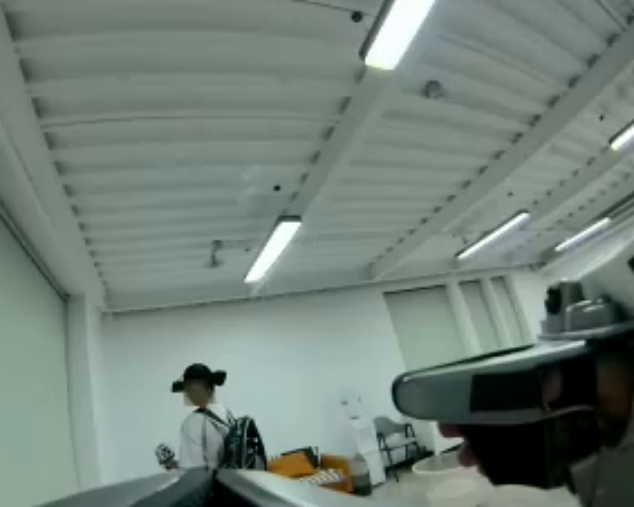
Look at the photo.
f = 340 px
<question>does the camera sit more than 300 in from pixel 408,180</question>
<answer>Nope</answer>
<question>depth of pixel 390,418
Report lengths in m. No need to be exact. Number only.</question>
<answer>4.67</answer>
